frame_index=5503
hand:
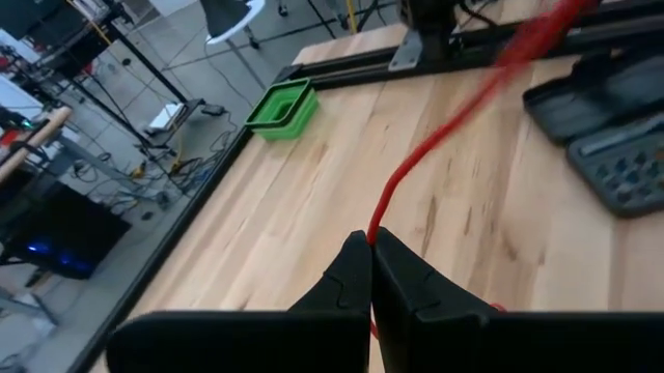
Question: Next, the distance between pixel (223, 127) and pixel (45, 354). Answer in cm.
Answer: 182.8

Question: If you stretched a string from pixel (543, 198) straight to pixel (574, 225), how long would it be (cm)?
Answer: 3.8

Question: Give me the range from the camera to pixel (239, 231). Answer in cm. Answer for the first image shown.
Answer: 53.0

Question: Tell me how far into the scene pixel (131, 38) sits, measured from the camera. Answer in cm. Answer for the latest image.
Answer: 262.1

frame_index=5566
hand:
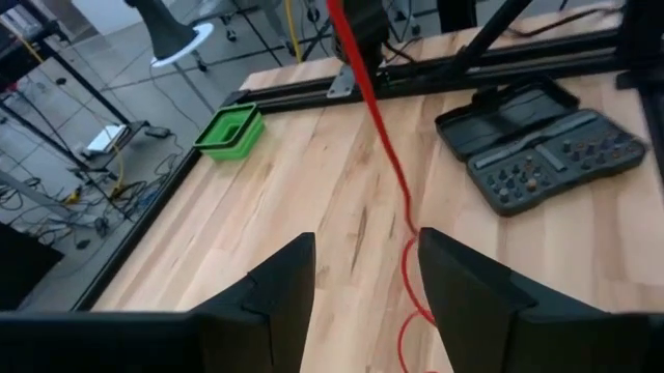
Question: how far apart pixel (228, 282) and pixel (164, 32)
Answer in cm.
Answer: 183.0

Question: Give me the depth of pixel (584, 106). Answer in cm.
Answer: 42.0

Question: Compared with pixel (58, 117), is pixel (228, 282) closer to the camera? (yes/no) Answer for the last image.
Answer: Yes

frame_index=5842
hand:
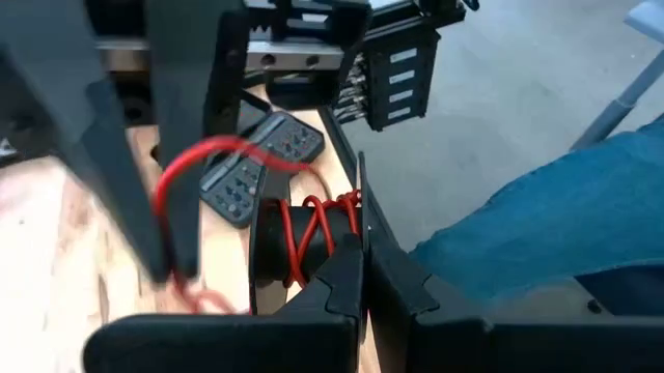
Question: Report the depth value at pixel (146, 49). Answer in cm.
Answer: 11.1

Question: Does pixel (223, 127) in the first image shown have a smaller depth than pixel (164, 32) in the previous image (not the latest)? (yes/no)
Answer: No

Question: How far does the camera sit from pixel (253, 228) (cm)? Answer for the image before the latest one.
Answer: 51.6

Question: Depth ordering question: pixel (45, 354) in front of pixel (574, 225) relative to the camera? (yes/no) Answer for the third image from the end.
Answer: No

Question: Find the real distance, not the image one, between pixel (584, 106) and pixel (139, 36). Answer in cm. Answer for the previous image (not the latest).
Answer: 530.1

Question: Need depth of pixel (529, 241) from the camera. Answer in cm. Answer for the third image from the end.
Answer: 31.3

